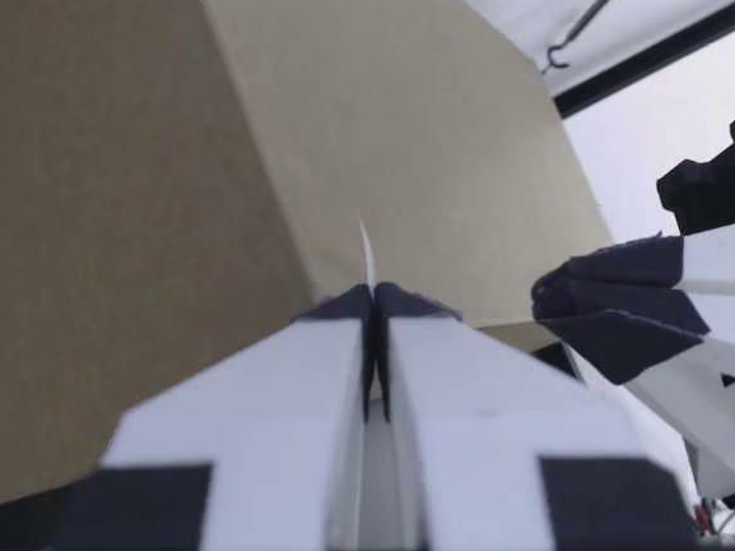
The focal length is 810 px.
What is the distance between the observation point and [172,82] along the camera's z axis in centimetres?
18.7

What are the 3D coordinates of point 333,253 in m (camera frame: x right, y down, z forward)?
(-0.008, -0.005, 0.181)

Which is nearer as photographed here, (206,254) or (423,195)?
(206,254)

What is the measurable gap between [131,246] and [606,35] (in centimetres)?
52.8

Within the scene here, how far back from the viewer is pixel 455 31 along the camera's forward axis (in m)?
0.378

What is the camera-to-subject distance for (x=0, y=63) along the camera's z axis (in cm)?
21.8

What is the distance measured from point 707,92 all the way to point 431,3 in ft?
1.317

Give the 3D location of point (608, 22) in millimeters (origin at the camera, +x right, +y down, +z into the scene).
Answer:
(181, -191, 605)

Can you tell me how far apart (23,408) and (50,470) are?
0.058ft

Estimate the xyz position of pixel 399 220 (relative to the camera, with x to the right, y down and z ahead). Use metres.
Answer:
(0.009, -0.015, 0.224)

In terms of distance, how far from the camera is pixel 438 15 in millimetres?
365

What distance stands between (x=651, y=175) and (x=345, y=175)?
0.565 meters

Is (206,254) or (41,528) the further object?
(41,528)

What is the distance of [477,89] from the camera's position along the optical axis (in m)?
0.368

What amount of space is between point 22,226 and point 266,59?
0.254ft

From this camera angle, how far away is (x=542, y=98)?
0.510 metres

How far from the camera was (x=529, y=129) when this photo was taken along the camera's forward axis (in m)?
0.436

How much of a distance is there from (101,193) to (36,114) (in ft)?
0.107

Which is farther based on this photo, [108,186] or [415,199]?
[415,199]

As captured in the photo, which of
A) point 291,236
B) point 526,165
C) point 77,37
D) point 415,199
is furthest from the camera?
point 526,165

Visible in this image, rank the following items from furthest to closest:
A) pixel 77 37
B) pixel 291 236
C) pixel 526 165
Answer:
pixel 526 165 > pixel 77 37 > pixel 291 236

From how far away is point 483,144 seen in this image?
0.337 meters

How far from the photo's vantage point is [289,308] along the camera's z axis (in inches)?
6.66
